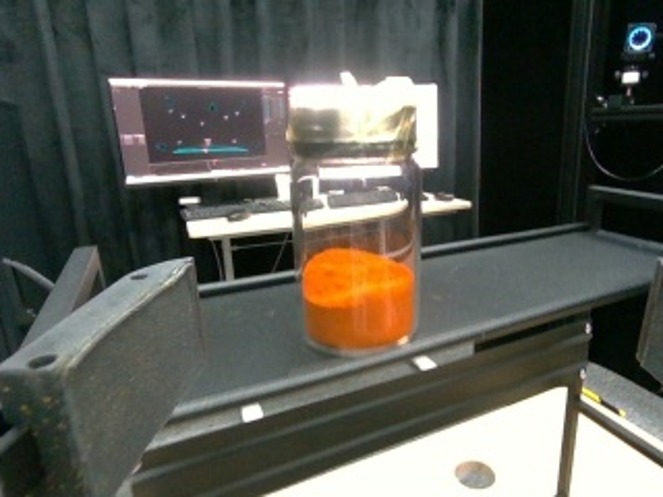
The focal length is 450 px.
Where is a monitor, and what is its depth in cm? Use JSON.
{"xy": [199, 129], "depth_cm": 175.9}
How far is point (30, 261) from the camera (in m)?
1.48
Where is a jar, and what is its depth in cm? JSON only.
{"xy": [355, 177], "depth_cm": 17.4}
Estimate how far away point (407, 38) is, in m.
2.15
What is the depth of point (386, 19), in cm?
209.8
